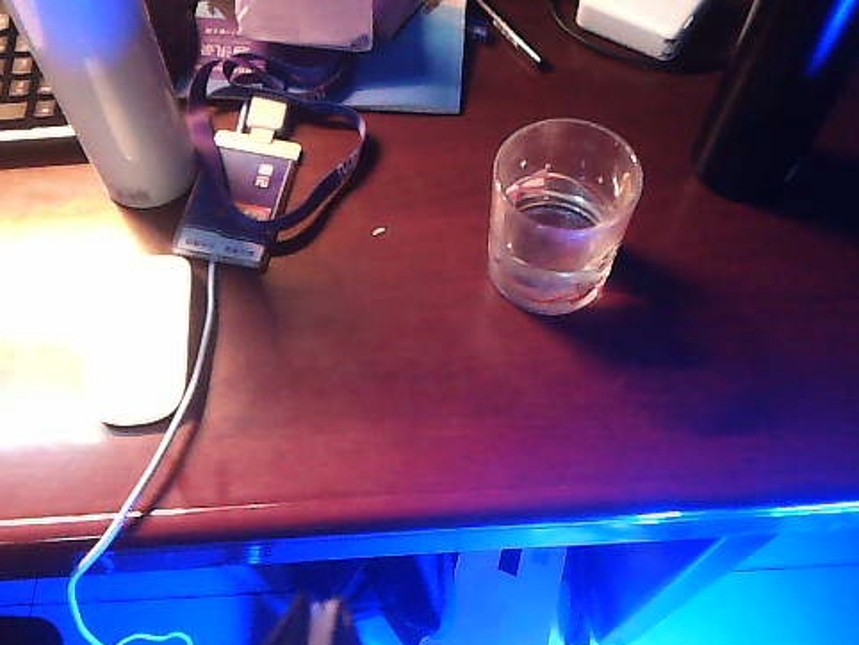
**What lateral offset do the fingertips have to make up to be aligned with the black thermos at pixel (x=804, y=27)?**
Should be 21.5 cm right.

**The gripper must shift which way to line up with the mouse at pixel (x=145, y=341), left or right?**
Hmm, left.

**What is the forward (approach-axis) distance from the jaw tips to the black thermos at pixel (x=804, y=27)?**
That'd be 37.2 cm.

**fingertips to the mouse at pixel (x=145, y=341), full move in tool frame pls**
You'd move 14.6 cm left, 18.2 cm down and 34.0 cm forward.

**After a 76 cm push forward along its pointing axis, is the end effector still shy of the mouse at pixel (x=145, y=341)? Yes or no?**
no

